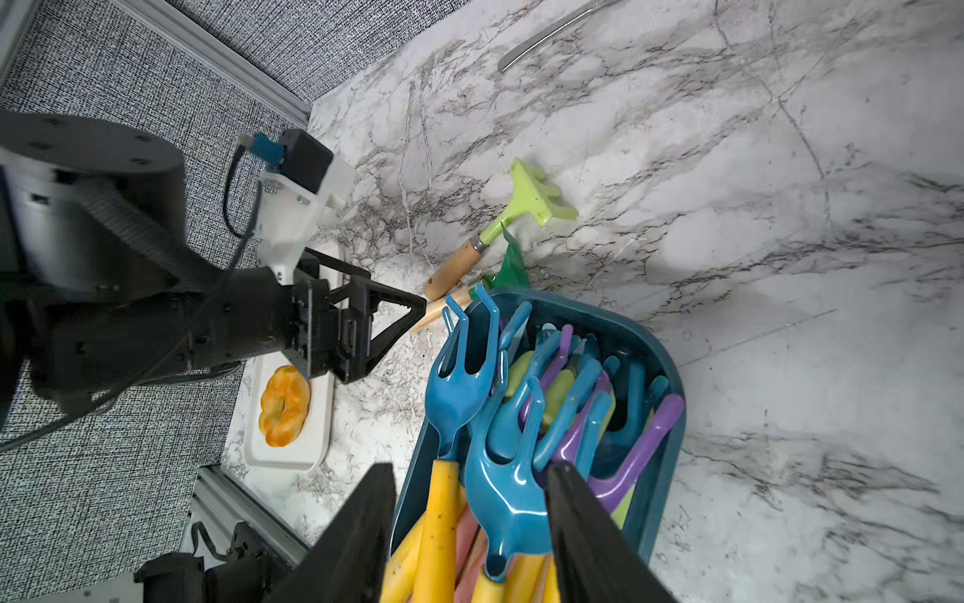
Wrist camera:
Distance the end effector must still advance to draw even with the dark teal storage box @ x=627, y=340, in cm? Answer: Approximately 12.1cm
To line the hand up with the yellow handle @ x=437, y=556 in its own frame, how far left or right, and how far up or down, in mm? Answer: 20mm to the left and 133mm down
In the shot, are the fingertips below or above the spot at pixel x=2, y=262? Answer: Below
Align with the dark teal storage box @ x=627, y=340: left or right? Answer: Right
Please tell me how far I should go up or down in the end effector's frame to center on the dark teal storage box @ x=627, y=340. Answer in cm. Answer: 3.6cm down
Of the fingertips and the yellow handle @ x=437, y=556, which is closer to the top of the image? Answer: The fingertips
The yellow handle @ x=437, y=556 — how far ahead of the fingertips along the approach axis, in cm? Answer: Approximately 5.2cm
